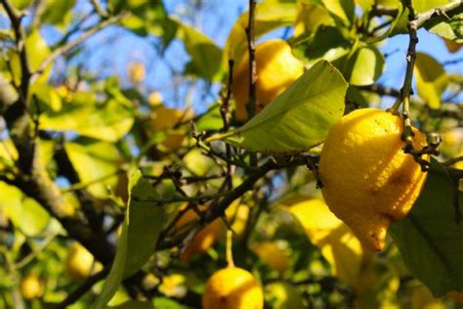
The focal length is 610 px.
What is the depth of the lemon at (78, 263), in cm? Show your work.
Opposite edges: (77, 242), (77, 279)
Real size ≈ 9.6 cm
Apparent size = 279 - 242 = 37 px
Distance from the camera = focal length × real size / apparent size = 610 × 9.6 / 37 = 158.3 cm
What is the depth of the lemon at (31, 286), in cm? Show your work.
Opposite edges: (32, 274), (32, 299)
Real size ≈ 8.2 cm
Apparent size = 299 - 274 = 25 px
Distance from the camera = focal length × real size / apparent size = 610 × 8.2 / 25 = 200.1 cm
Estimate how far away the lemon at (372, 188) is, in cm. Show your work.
Opposite edges: (372, 108), (372, 251)
Real size ≈ 12.4 cm
Apparent size = 251 - 108 = 143 px
Distance from the camera = focal length × real size / apparent size = 610 × 12.4 / 143 = 52.9 cm
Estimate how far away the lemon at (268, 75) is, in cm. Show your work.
Opposite edges: (235, 115), (302, 62)
Real size ≈ 12.1 cm
Apparent size = √((302 - 235)² + (115 - 62)²) = 85 px
Distance from the camera = focal length × real size / apparent size = 610 × 12.1 / 85 = 86.8 cm
